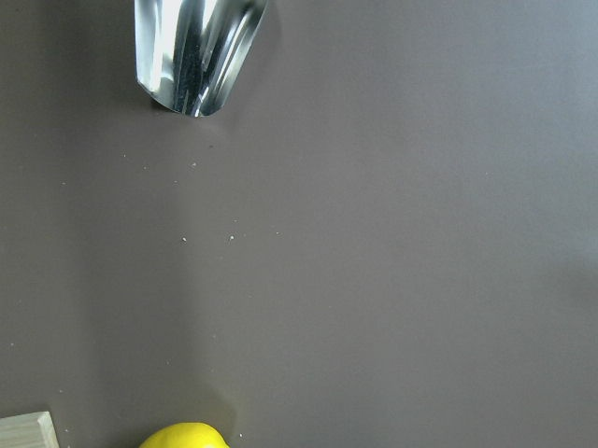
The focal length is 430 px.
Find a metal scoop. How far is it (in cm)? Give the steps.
Pixel: (192, 42)
Opposite edges: (136, 58), (244, 58)
Span in pixels = 244 - 136 = 108 px
Actual span ≈ 7.9 cm
Depth = focal length × actual span / span in pixels = 430 × 7.9 / 108 = 31.5 cm
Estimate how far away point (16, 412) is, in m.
0.371
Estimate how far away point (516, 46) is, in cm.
35.5
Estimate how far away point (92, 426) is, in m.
0.375
